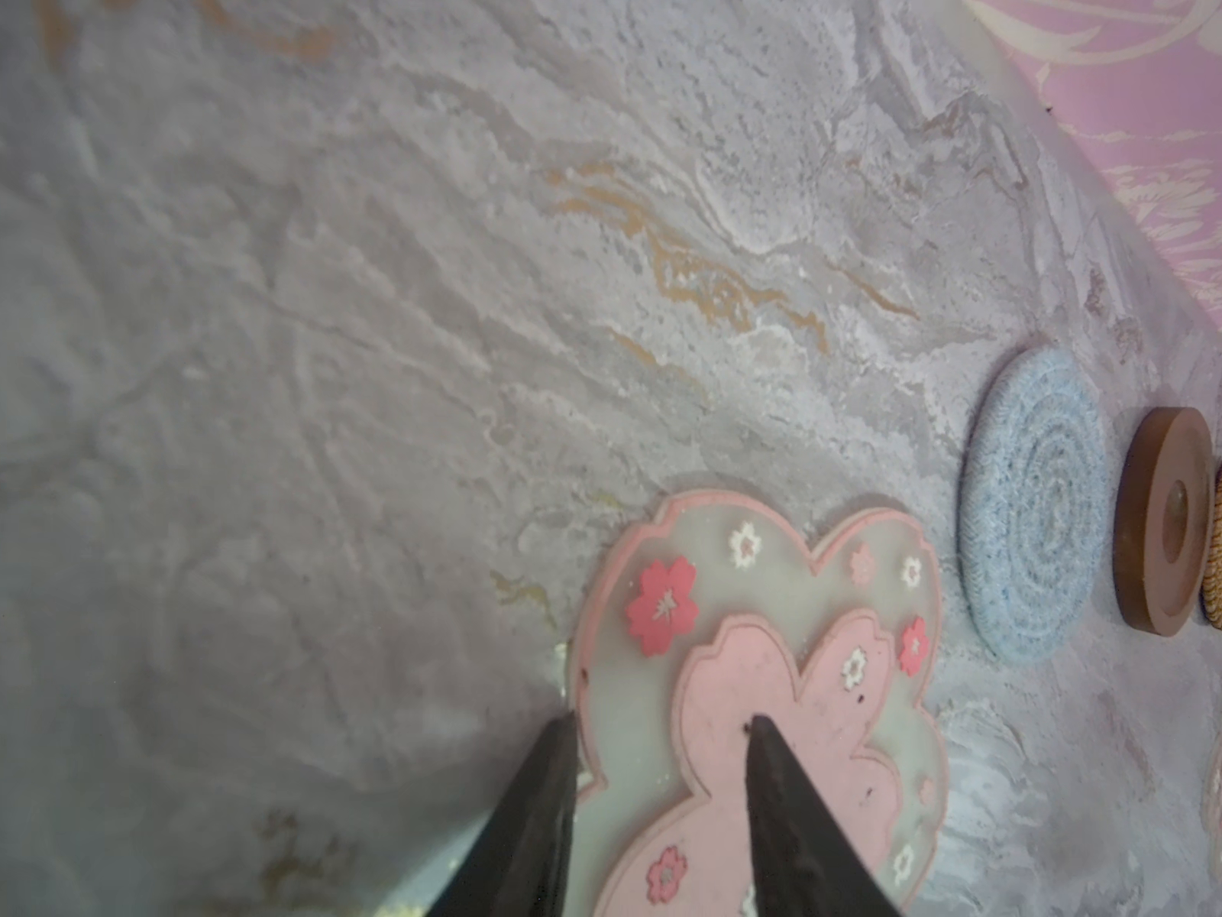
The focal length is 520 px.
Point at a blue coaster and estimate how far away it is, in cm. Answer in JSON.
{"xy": [1036, 482], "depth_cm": 18.2}
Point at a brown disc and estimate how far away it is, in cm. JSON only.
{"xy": [1163, 504], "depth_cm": 25.5}
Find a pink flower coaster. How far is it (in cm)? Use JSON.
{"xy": [730, 625], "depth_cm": 11.8}
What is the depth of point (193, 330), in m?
0.067
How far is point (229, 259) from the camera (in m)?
0.069
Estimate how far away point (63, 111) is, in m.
0.060
